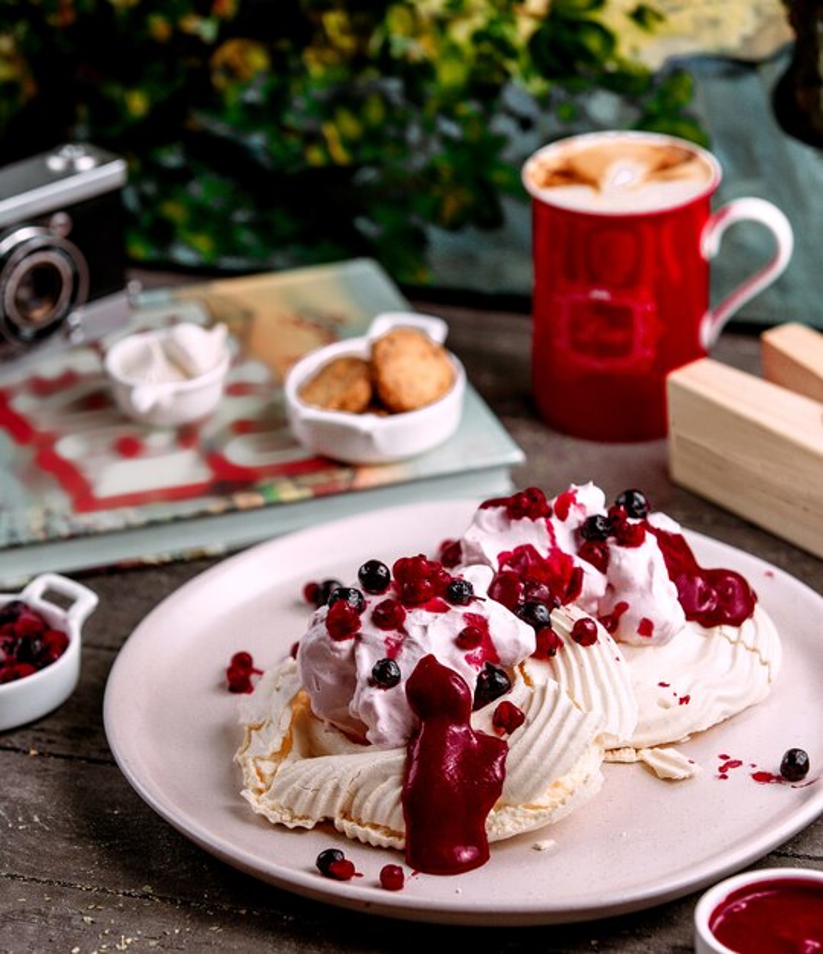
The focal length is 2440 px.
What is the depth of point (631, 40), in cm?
115.5
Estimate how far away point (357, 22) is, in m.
1.203
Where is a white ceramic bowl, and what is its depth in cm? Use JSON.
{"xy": [374, 427], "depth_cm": 102.9}
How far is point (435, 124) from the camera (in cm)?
121.5
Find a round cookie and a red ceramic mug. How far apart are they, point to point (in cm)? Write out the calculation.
Round cookie: pixel (409, 369), depth ≈ 104.4 cm
Red ceramic mug: pixel (627, 275), depth ≈ 104.7 cm
Difference across the image ≈ 10.2 cm
Depth difference = 104.7 - 104.4 = 0.3 cm
Straight-line distance = sqrt(difference across the image^2 + depth difference^2) = sqrt(10.2^2 + 0.3^2) = 10.2 cm
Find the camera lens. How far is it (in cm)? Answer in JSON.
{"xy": [40, 291], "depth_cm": 112.9}
